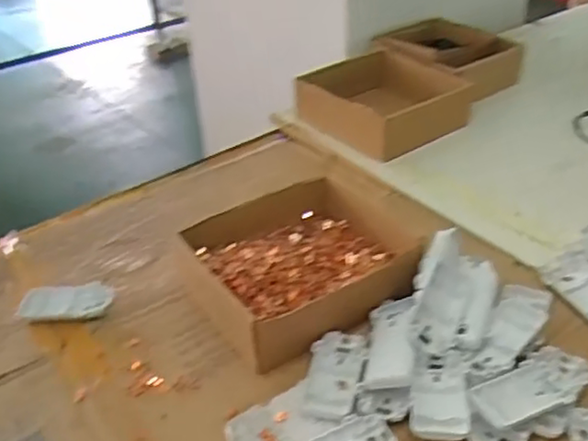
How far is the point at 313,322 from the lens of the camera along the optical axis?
612 mm

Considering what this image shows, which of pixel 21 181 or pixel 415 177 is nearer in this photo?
pixel 415 177

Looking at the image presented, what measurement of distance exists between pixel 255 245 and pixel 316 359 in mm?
160

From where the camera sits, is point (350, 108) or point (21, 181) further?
point (21, 181)

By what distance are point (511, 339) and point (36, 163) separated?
200.0cm

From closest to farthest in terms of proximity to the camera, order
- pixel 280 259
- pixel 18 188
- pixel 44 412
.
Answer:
pixel 44 412 < pixel 280 259 < pixel 18 188

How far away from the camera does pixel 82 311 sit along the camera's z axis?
2.221 ft

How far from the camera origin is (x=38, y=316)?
2.211 ft

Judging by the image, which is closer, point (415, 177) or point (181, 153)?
point (415, 177)

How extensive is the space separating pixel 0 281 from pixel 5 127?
5.664 feet

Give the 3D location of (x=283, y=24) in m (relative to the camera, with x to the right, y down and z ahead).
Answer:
(-0.021, -0.390, 1.287)

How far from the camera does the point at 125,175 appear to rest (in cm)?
225.6

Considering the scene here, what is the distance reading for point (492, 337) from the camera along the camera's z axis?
23.85 inches

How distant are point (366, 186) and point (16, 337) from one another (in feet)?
1.467

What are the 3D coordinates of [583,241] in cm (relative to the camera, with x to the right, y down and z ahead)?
(32.8, 2.3, 73.1)

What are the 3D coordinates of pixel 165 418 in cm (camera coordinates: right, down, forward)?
(-11.3, 17.5, 57.3)

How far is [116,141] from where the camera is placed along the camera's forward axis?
228.7 cm

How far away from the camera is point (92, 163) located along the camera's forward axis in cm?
226.6

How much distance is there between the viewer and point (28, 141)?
7.435ft

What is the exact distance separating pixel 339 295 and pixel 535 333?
0.184 m

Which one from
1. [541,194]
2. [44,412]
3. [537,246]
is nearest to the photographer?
[44,412]

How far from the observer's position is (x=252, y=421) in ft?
1.857

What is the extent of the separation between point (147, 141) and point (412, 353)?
1.860 meters
